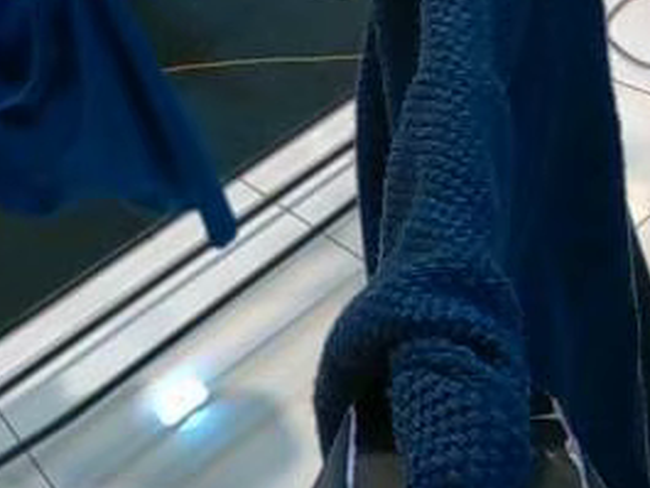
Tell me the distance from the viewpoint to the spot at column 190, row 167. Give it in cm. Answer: About 115.5 cm.
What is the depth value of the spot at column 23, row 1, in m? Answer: About 1.048 m.
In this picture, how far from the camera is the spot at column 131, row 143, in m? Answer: About 1.142 m.
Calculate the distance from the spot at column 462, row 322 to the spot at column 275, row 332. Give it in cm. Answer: About 136.2 cm.
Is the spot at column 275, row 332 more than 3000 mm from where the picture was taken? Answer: No.
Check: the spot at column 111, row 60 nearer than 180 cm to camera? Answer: Yes.
